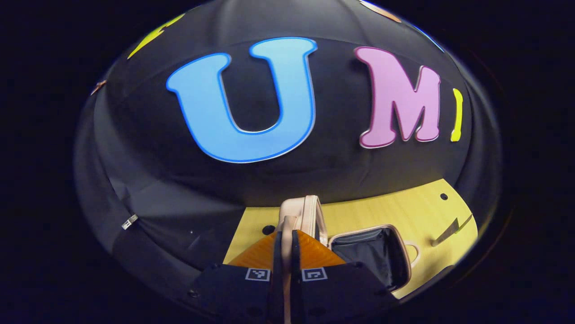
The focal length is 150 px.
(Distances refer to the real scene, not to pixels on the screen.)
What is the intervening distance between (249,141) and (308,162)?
158mm

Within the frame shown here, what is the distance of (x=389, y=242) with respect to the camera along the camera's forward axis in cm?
27.6

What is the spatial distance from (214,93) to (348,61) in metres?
0.28

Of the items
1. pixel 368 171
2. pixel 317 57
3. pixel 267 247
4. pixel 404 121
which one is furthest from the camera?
pixel 368 171

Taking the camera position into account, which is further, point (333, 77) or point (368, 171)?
point (368, 171)

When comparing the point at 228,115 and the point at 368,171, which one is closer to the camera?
the point at 228,115

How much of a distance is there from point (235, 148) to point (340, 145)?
0.809 feet

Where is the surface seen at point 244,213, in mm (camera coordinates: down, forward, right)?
(227, 541, -174)

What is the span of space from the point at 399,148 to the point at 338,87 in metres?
0.26

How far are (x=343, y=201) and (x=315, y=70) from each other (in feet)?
1.61

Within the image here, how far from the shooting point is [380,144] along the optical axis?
313 mm

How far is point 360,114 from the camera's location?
266 millimetres

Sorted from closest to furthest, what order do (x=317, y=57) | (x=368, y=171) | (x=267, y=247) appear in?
(x=267, y=247)
(x=317, y=57)
(x=368, y=171)

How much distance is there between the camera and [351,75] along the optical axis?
0.698 ft

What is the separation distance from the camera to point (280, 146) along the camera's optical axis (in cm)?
32.0

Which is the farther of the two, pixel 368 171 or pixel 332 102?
pixel 368 171

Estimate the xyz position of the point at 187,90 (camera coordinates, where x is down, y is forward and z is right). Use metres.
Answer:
(-0.184, 0.216, -0.217)

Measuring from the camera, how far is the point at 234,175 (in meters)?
0.40

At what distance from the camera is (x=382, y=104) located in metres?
0.24

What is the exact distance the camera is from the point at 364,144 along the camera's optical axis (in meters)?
0.32

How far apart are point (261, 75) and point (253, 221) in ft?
1.74

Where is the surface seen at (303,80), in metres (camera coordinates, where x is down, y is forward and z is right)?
(-0.178, 0.225, 0.032)

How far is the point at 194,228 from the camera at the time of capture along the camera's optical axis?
470 millimetres
